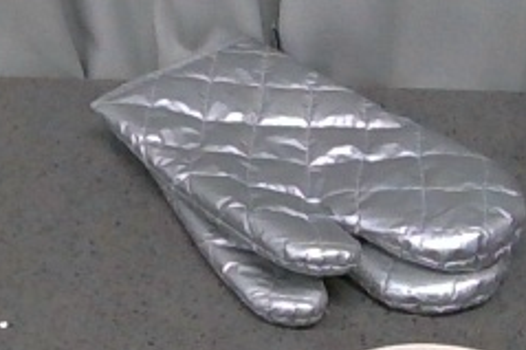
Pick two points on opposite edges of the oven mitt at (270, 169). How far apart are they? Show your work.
Physical size ≈ 27.8 cm
Edges: (116, 90), (496, 285)
Size in the image = √((496 - 116)² + (285 - 90)²) = 427 px
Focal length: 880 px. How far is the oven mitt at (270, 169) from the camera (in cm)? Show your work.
Distance from the camera = focal length × physical size / size in the image = 880 × 27.8 / 427 = 57.3 cm
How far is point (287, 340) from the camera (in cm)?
47.4
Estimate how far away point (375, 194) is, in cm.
51.6
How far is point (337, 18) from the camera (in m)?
0.650
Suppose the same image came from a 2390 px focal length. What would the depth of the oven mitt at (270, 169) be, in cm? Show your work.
Distance from the camera = focal length × physical size / size in the image = 2390 × 27.8 / 427 = 155.6 cm
